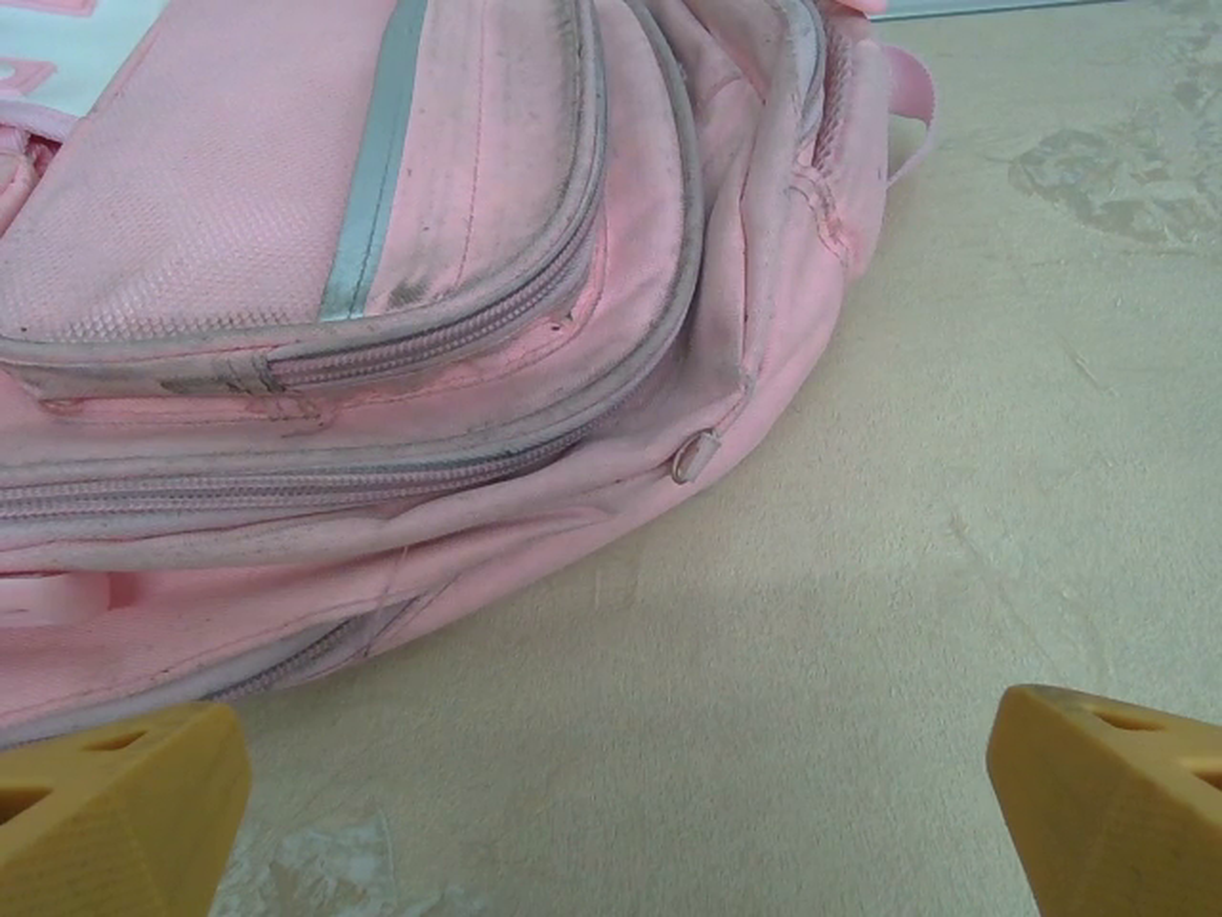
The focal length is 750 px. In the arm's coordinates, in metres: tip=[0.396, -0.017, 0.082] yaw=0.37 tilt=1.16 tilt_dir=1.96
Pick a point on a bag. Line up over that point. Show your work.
Bag: at (396, 297)
Going straight down, the gripper lands at: (620, 851)
Offset right in the image: about -0.045 m
Offset up in the image: about 0.091 m
Image right, in the arm's axes = (cos(yaw), sin(yaw)) = (cos(0.37), sin(0.37)) = (0.932, 0.362)
Image up, in the arm's axes = (-sin(yaw), cos(yaw)) = (-0.362, 0.932)
Move = offset right * image right + offset up * image up = -0.045 * (0.932, 0.362) + 0.091 * (-0.362, 0.932) = (-0.075, 0.069) m
New position = tip + move = (0.396, -0.017) + (-0.075, 0.069) = (0.321, 0.052) m
Distance to move = sqrt((-0.075)^2 + 0.069^2) = 0.102 m
Lined up already (within 0.02 m)? 0.102 >= 0.02, so no
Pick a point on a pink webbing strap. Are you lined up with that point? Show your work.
Pink webbing strap: at (913, 100)
Going straight down, the gripper lands at: (620, 851)
Offset right in the image: about 0.111 m
Offset up in the image: about 0.241 m
Image right, in the arm's axes = (cos(yaw), sin(yaw)) = (cos(0.37), sin(0.37)) = (0.932, 0.362)
Image up, in the arm's axes = (-sin(yaw), cos(yaw)) = (-0.362, 0.932)
Move = offset right * image right + offset up * image up = 0.111 * (0.932, 0.362) + 0.241 * (-0.362, 0.932) = (0.016, 0.265) m
New position = tip + move = (0.396, -0.017) + (0.016, 0.265) = (0.412, 0.248) m
Distance to move = sqrt(0.016^2 + 0.265^2) = 0.265 m
Lined up (within 0.02 m)? 0.265 >= 0.02, so no
